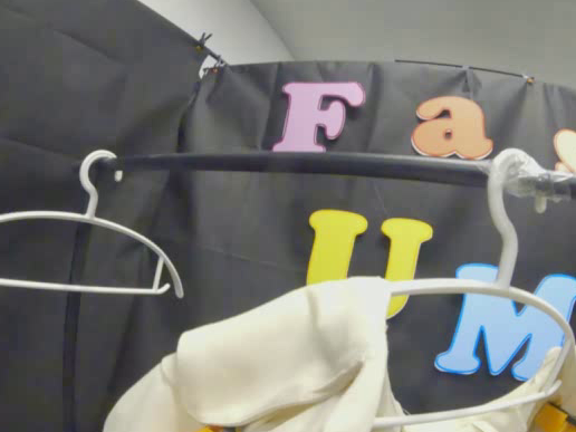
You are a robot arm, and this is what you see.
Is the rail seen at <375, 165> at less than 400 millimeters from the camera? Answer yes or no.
yes
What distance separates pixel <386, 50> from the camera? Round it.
95 inches or so.
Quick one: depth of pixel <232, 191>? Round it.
Maybe 44 inches.
